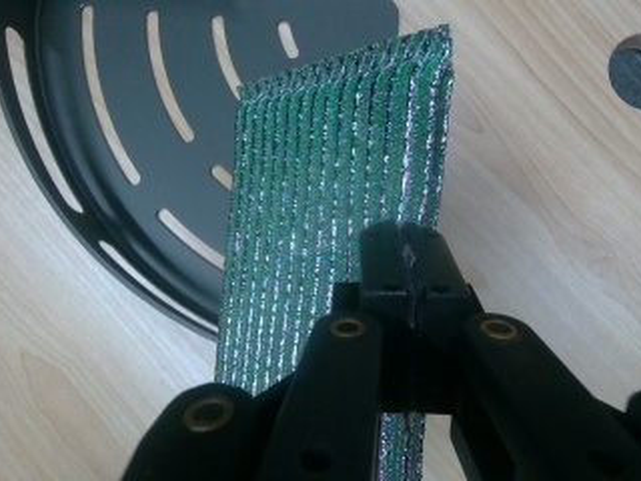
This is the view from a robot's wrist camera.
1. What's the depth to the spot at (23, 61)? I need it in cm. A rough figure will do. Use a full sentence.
Measured from the camera, the spot at (23, 61) is 27 cm away.
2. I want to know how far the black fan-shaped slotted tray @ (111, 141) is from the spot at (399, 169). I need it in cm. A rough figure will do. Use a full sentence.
The distance from the black fan-shaped slotted tray @ (111, 141) to the spot at (399, 169) is 22 cm.
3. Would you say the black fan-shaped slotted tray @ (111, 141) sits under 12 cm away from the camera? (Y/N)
N.
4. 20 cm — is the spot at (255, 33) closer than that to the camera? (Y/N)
N.
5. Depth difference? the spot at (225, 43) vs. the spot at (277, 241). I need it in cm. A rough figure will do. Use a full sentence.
The difference in camera distance, the spot at (225, 43) minus the spot at (277, 241), is 12 cm.
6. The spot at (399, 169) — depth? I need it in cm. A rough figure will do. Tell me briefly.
The scene depth at the spot at (399, 169) is 11 cm.
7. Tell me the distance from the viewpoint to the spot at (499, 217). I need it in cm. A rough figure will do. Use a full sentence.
The spot at (499, 217) lies at roughly 25 cm from the camera.
